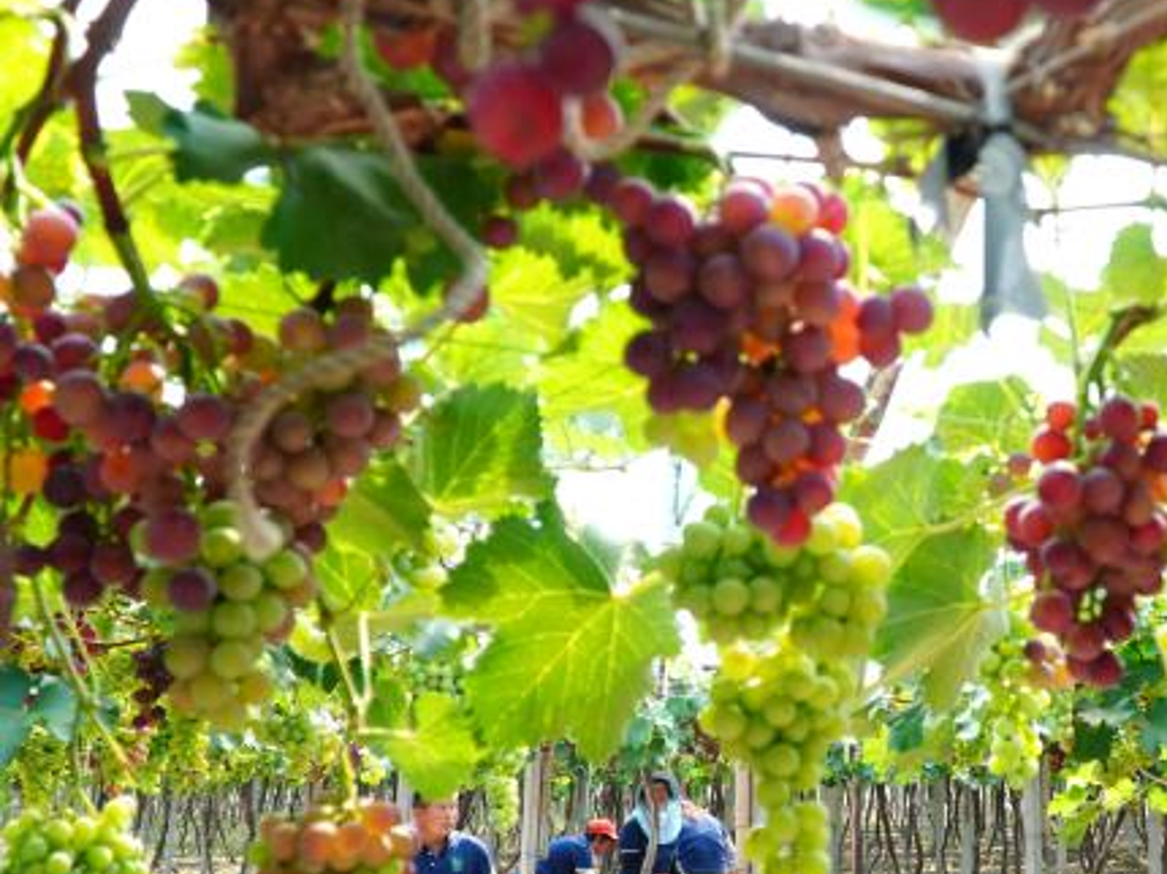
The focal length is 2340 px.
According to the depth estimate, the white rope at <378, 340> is 1.12 m from the camera.
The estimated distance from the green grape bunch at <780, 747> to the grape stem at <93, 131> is 0.52 m.
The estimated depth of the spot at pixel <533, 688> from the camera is 1.57 m.
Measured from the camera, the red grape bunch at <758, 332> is 1.13 m away.
